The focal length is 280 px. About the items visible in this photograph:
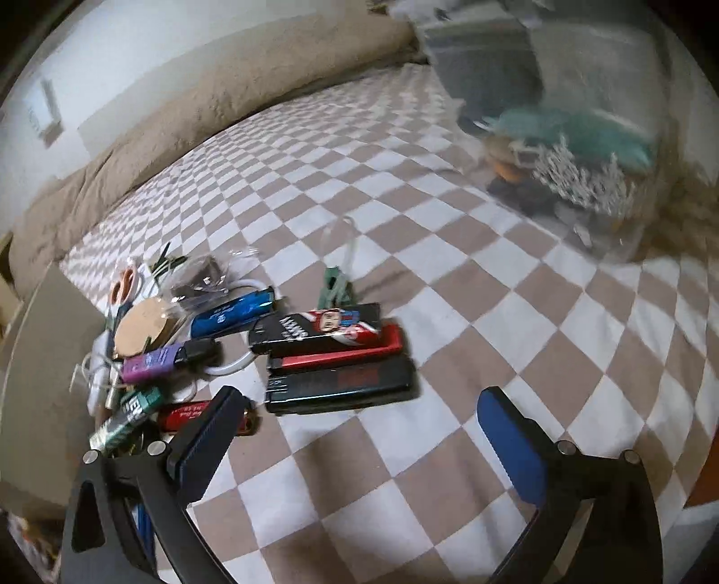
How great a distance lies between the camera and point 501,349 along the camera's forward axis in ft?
0.43

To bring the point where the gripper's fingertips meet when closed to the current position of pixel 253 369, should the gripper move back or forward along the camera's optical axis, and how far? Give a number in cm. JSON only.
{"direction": "forward", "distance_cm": 3.6}

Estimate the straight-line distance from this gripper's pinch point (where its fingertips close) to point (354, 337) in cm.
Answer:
2.6

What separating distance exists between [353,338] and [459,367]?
0.06m

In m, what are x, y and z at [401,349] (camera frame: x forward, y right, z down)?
(0.143, 0.020, 0.021)

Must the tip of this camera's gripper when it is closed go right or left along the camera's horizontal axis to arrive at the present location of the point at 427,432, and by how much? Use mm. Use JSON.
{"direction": "right", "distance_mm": 29}

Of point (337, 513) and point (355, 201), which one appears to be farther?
point (355, 201)

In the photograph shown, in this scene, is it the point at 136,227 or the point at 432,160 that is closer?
the point at 432,160

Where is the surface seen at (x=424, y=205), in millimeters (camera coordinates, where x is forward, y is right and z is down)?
(225, 54, -90)

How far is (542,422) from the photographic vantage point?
100mm

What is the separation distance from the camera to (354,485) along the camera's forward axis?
110 mm

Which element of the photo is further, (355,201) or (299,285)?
(355,201)

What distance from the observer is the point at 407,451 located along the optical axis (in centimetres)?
11.5

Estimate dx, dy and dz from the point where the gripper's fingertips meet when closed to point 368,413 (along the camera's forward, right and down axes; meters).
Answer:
(0.003, 0.002, 0.016)

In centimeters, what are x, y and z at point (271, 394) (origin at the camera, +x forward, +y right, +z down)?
(14.0, -4.9, 4.6)

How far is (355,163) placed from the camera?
0.976ft

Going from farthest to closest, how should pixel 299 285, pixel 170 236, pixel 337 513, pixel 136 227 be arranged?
pixel 136 227 → pixel 170 236 → pixel 299 285 → pixel 337 513

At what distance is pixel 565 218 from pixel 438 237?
11.5 centimetres

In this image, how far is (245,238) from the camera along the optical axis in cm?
25.7

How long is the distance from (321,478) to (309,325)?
0.266 feet

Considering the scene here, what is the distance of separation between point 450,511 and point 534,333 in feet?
0.33

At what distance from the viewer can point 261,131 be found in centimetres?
53.2

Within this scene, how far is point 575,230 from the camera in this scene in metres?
0.17

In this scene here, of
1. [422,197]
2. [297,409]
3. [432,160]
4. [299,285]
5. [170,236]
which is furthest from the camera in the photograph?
[170,236]

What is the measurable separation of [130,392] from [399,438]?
19.4 centimetres

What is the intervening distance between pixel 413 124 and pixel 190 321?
0.40 meters

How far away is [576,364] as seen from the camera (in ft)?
0.36
